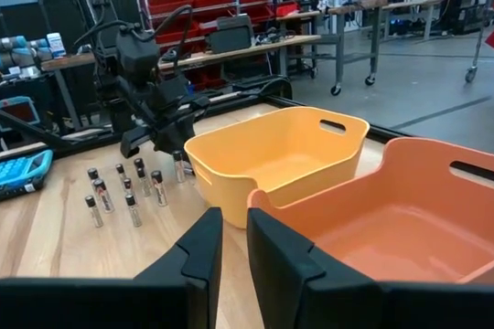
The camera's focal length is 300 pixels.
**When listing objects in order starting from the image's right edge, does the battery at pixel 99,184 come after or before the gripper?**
after

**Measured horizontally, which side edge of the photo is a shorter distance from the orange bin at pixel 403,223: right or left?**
right

